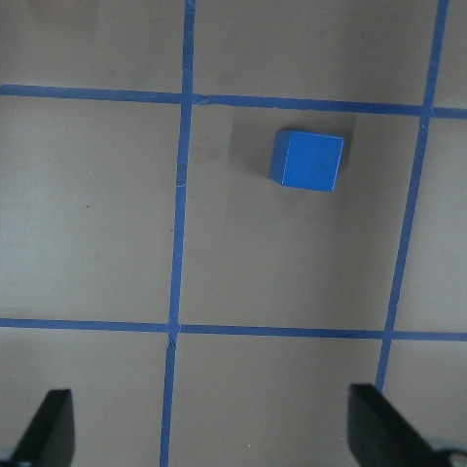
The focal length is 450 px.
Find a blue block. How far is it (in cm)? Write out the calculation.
Position in the image: (306, 158)
Edges: (273, 155), (339, 165)
Span in the image = sqrt((339 - 273)^2 + (165 - 155)^2) = 67 px
Actual span ≈ 6.2 cm
Depth = focal length * actual span / span in the image = 450 * 6.2 / 67 = 41.6 cm
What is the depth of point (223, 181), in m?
0.46
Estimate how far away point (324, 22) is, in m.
0.43
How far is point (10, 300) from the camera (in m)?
0.48
